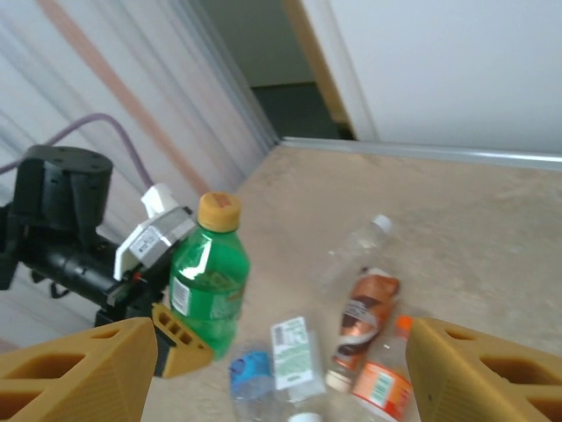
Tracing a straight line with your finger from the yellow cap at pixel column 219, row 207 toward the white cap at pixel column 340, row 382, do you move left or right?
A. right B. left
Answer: A
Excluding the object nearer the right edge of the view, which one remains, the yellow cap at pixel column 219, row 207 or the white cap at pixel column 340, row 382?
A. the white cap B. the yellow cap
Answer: B
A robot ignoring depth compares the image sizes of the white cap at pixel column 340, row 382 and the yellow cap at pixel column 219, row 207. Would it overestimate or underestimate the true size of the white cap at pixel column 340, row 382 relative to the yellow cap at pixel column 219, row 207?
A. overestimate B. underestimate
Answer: B
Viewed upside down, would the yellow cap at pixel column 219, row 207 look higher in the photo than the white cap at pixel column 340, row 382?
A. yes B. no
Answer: B
